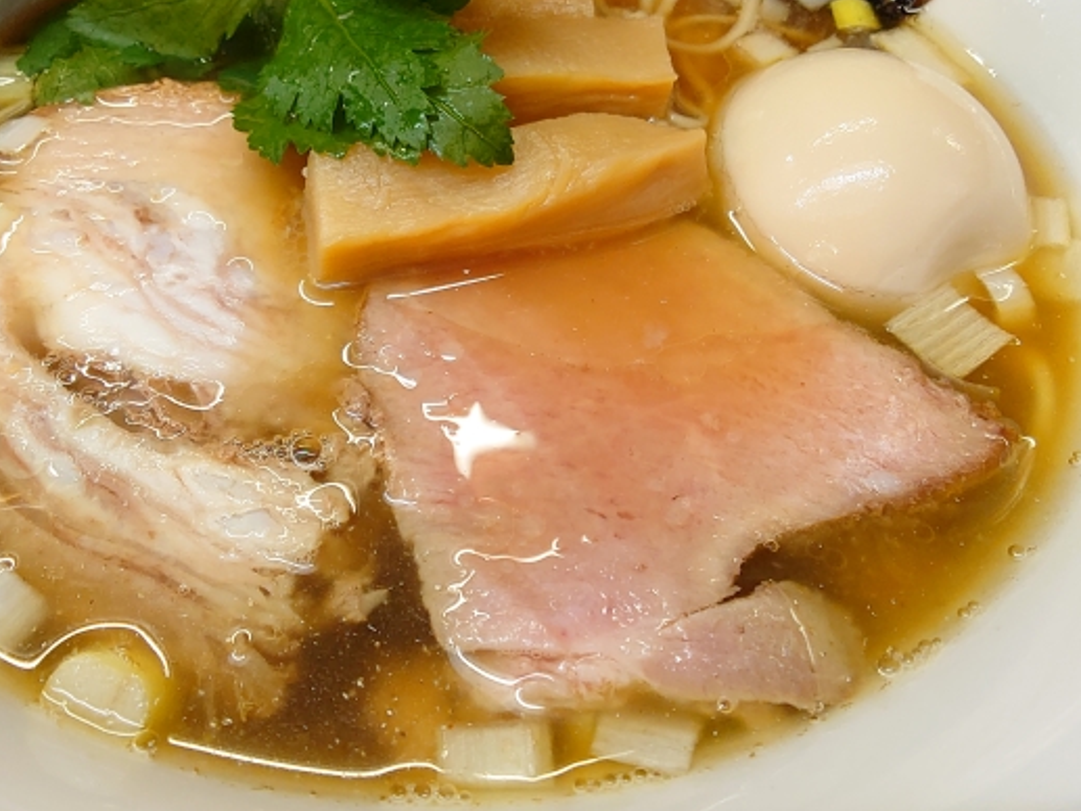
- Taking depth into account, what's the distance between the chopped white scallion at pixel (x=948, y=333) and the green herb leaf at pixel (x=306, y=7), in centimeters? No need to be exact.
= 10
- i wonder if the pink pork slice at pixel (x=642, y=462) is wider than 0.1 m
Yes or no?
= No
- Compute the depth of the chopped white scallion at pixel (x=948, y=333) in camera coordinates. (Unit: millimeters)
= 184
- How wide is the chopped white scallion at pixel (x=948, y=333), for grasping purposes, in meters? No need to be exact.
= 0.01
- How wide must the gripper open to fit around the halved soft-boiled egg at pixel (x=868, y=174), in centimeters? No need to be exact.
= 5
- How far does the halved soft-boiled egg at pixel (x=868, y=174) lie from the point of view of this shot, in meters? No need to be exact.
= 0.18
